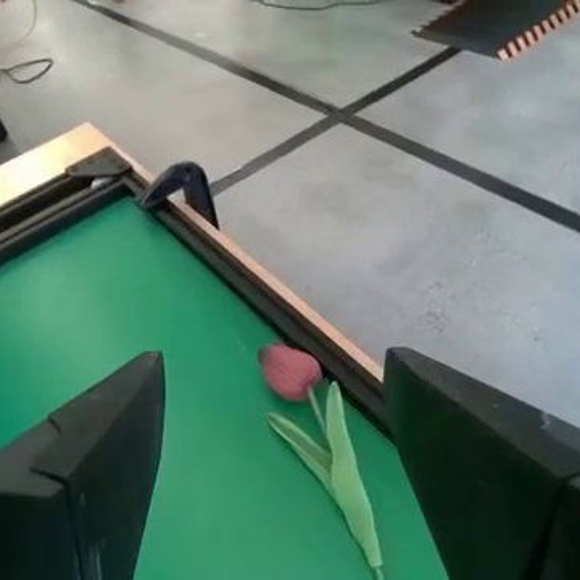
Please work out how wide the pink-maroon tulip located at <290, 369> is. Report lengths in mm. 31 mm.
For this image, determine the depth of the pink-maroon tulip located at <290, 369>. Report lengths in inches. 14.1 in.
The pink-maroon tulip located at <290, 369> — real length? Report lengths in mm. 44 mm.
